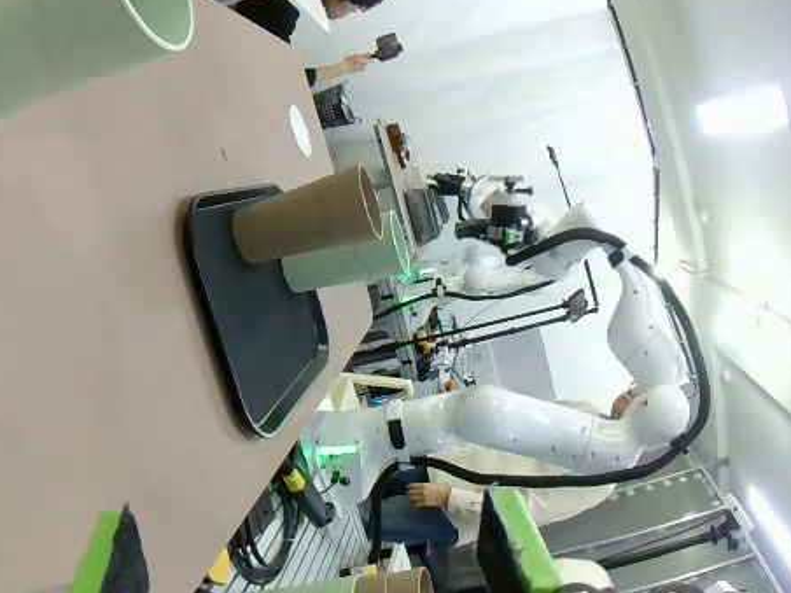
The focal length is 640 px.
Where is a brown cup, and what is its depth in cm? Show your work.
Pixel: (331, 212)
Opposite edges: (235, 236), (374, 201)
Span in pixels = √((374 - 235)² + (236 - 201)²) = 143 px
Actual span ≈ 16.1 cm
Depth = focal length × actual span / span in pixels = 640 × 16.1 / 143 = 72.1 cm
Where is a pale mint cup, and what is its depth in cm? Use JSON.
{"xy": [378, 259], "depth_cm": 79.8}
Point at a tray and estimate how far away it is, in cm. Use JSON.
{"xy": [268, 334], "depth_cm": 73.6}
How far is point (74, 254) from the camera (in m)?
0.434
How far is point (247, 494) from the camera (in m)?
0.600
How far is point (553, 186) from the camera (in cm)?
337.6
